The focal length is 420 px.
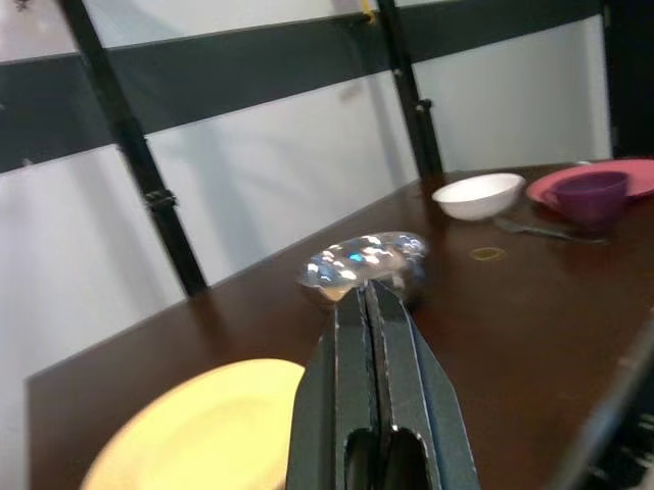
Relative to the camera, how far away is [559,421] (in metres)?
0.295

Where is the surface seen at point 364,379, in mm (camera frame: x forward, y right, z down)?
(74, 6, 25)

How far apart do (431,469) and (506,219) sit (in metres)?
0.664

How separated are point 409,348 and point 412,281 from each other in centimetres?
39.9

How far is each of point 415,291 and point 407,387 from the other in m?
0.417

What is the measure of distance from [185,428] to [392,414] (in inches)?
15.86

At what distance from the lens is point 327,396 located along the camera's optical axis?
0.240ft

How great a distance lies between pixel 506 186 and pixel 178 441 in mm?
654

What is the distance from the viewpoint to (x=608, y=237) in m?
0.516

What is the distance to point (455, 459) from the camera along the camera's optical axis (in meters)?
0.064

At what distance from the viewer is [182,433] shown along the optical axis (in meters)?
0.399

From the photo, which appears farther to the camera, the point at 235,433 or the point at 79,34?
the point at 79,34

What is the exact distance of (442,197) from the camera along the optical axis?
783mm

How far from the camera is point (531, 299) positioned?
439mm

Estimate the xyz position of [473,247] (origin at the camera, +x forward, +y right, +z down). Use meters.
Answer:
(0.604, 0.208, 0.010)

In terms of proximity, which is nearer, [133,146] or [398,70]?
[133,146]

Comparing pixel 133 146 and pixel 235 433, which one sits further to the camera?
pixel 133 146

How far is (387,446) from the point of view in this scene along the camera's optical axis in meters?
0.067

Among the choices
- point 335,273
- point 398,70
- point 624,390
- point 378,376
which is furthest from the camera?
point 398,70

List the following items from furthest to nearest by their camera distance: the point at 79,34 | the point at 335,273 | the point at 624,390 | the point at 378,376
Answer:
the point at 79,34, the point at 335,273, the point at 624,390, the point at 378,376

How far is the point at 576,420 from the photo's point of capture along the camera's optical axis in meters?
0.293

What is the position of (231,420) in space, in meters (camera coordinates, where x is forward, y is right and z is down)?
(0.394, -0.095, 0.172)

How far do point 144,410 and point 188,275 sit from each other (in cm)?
45.6
